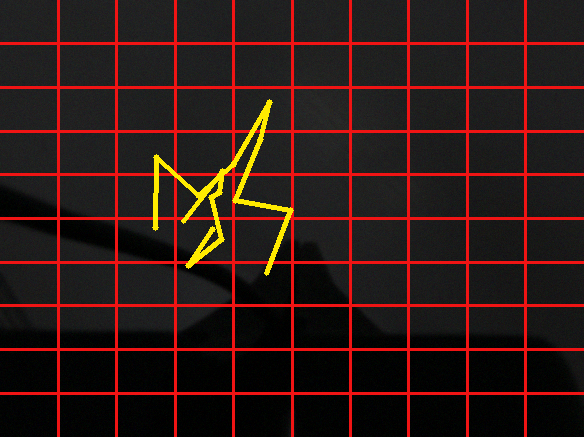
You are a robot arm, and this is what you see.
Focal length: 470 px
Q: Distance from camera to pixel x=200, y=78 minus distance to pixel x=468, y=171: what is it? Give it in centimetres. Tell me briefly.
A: By about 6.5 centimeters.
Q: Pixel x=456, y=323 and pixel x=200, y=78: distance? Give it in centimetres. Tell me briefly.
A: Roughly 21.2 centimeters.
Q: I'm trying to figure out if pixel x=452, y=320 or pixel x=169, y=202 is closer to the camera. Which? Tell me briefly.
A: Pixel x=452, y=320 is in front.
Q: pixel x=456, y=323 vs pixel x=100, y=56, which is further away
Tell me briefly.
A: Pixel x=100, y=56, by depth.
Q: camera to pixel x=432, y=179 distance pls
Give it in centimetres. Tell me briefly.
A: I'd estimate 24.2 centimeters.
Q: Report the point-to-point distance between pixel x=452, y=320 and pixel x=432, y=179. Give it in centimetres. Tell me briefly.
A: I'd say 7.2 centimeters.
